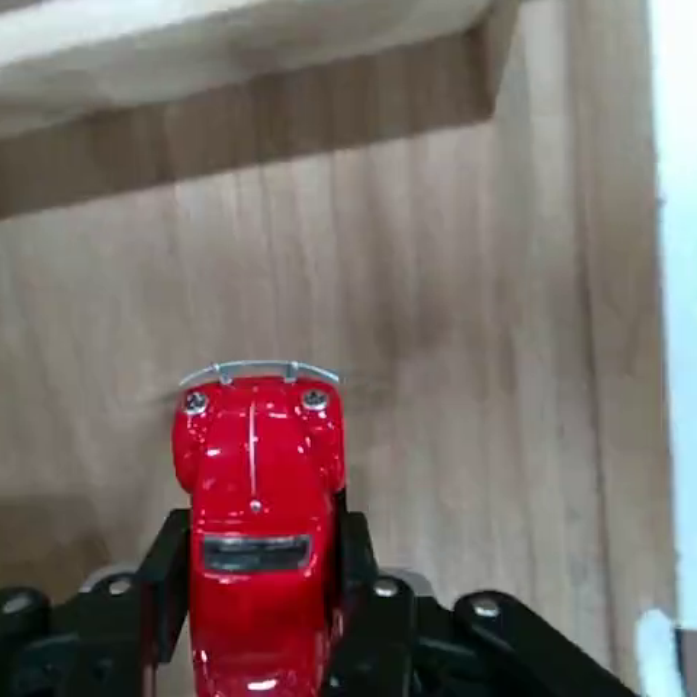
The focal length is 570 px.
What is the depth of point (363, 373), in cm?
17.4
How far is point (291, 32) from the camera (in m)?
0.13
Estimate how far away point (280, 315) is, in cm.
17.3
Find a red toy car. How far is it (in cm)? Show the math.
Position in the image: (257, 442)
Endpoints: (192, 532), (334, 527)
Size in pixels = √((334 - 192)² + (532 - 527)²) = 142 px
Physical size ≈ 3.2 cm
Depth = focal length · physical size / size in pixels = 570 · 3.2 / 142 = 12.8 cm
